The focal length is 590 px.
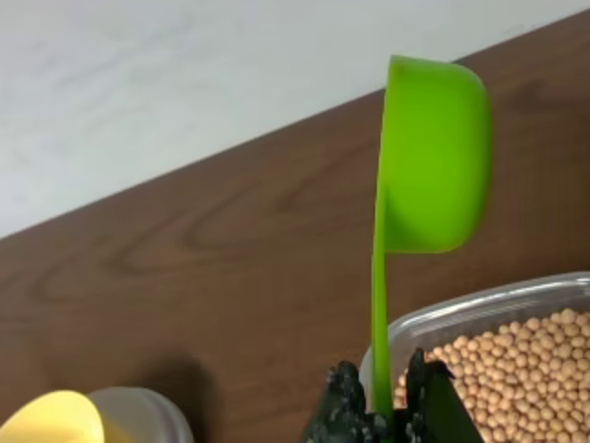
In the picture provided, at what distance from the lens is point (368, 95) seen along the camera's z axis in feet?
1.89

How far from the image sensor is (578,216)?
38.7cm

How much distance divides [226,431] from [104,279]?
0.811 ft

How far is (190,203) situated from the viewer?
622 mm

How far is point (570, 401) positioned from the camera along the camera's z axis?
27.4cm

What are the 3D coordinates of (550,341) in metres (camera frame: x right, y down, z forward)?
(0.133, 0.063, 0.294)

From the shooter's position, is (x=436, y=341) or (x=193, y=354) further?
(x=193, y=354)

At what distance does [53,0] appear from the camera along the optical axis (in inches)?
20.65

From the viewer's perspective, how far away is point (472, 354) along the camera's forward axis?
31.5 centimetres

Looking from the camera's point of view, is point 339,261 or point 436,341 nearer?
point 436,341

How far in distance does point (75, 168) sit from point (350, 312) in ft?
1.26

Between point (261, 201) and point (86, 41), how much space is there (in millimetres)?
211

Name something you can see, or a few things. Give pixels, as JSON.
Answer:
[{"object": "empty scoop", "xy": [434, 150]}]

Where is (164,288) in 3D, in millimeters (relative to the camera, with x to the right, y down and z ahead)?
(-117, 62, 564)

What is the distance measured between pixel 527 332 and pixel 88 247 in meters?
0.50

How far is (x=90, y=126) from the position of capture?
24.74 inches

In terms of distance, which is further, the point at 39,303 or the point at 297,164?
the point at 39,303

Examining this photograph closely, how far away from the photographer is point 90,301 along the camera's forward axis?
2.009 feet
